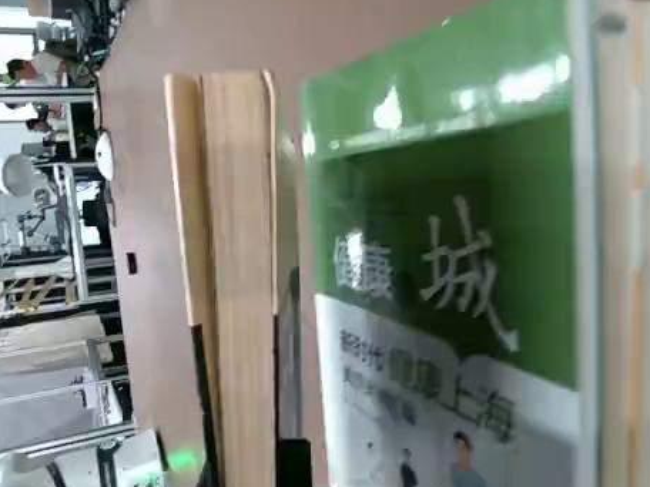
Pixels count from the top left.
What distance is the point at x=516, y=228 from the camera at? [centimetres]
17.2 centimeters
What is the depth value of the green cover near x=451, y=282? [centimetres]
20.2 centimeters
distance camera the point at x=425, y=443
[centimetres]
22.5 centimeters
